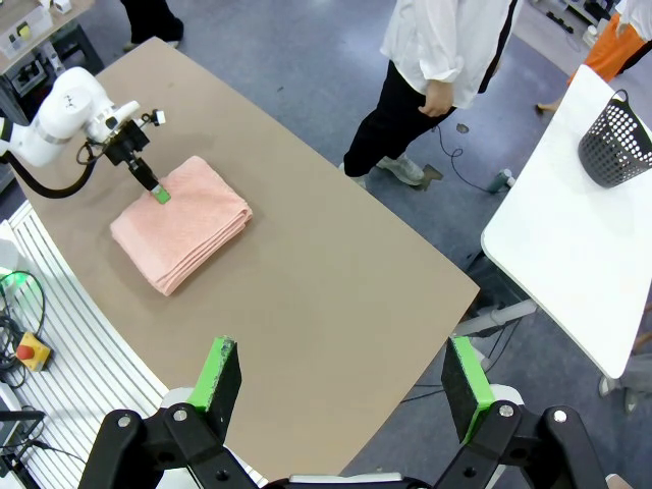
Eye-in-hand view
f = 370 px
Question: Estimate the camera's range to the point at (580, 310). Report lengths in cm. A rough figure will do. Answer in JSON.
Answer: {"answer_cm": 81}

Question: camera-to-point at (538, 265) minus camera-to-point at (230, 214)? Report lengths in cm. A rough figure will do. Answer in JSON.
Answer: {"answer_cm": 13}

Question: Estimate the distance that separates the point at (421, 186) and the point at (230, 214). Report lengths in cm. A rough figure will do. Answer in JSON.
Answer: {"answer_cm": 140}

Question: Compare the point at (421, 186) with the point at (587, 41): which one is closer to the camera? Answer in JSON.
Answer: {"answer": "point at (421, 186)"}

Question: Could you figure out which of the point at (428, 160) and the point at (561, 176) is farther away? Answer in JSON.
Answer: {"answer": "point at (428, 160)"}

